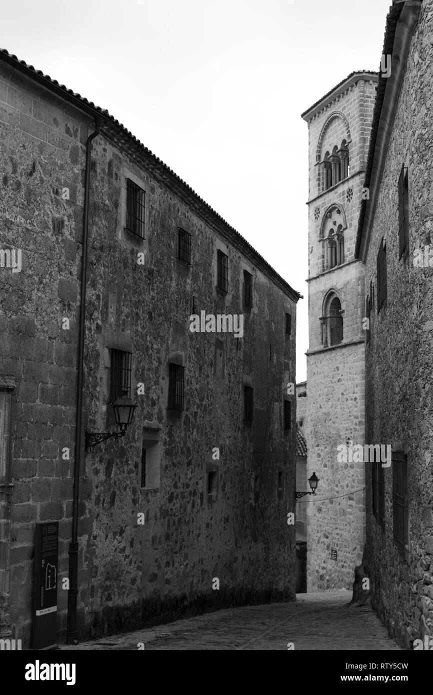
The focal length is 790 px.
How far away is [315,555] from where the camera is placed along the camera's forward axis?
31641mm

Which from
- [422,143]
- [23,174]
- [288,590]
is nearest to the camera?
[422,143]

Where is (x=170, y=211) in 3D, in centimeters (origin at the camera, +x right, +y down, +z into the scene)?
(-87, -255, 1480)

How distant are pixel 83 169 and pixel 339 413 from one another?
20.7 meters

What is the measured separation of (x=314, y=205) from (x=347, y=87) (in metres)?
5.41

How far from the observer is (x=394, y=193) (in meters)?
11.4

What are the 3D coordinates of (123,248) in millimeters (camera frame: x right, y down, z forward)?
(-1498, -1603, 12781)

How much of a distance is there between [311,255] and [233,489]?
18794 millimetres

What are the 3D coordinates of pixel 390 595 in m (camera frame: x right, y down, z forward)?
(2.63, 3.75, 11.98)

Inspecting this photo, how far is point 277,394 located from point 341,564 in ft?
32.8

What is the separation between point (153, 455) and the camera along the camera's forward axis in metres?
13.9

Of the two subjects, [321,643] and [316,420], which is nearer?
[321,643]

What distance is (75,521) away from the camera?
10961 mm

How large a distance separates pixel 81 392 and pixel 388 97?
5890mm

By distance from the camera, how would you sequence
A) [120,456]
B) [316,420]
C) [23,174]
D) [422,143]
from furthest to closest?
[316,420]
[120,456]
[23,174]
[422,143]

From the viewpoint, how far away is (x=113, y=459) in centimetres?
1215

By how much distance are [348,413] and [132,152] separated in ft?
62.0

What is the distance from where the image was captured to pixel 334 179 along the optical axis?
3453 cm

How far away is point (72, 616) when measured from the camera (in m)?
10.7

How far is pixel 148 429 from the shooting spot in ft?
44.3

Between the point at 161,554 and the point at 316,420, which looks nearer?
the point at 161,554

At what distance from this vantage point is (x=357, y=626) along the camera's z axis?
13297 mm

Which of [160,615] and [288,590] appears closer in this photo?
[160,615]
